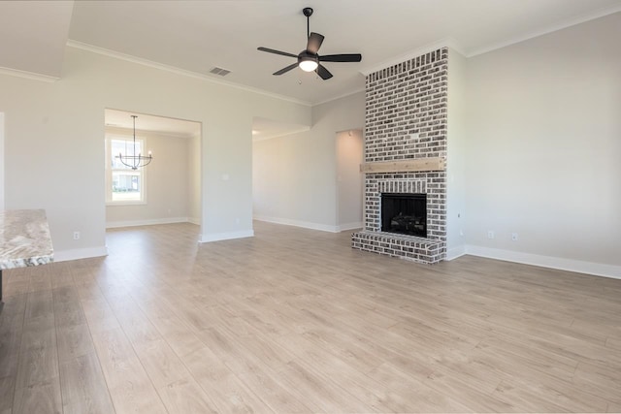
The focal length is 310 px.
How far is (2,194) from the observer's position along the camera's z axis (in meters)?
4.05

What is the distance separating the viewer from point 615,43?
3.64 meters

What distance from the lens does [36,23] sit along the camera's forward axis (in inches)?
112

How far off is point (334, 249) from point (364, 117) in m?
2.98

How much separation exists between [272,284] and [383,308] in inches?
51.0

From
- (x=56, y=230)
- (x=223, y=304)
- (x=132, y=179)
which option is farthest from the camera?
(x=132, y=179)

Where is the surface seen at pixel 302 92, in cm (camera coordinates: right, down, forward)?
(-18, -251, 673)

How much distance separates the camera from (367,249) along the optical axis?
16.8 feet

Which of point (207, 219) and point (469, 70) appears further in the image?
point (207, 219)

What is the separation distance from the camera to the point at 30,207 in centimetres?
423

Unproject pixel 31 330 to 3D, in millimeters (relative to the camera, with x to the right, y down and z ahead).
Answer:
(-2114, 934, 2324)

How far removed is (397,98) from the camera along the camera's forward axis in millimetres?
5039

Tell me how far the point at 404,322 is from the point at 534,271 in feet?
8.40

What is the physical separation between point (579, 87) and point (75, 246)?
23.8 feet

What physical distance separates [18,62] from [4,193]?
169 centimetres

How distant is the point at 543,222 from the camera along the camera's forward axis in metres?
4.17

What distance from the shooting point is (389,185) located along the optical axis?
5215 mm

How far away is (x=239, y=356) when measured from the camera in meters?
1.99

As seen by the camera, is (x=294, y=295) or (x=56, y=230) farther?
(x=56, y=230)

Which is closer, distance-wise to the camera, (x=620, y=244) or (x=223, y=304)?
(x=223, y=304)

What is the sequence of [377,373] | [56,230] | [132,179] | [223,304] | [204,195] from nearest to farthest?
1. [377,373]
2. [223,304]
3. [56,230]
4. [204,195]
5. [132,179]

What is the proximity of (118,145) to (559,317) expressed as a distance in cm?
991

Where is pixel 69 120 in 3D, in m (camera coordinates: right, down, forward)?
(-3.51, -1.26, 4.47)
